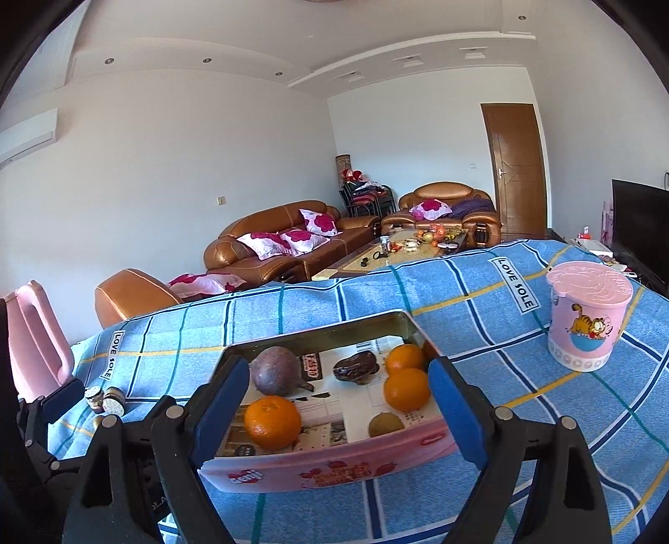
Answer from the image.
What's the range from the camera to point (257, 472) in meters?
0.13 meters
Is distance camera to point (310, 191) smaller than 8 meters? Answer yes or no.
yes
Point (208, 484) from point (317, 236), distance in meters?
2.65 meters
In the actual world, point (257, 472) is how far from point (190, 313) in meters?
0.28 meters
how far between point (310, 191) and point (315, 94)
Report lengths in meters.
1.96 meters
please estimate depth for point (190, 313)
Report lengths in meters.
0.34 meters
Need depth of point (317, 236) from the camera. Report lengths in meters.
2.69 meters
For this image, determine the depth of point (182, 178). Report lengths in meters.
2.06 meters
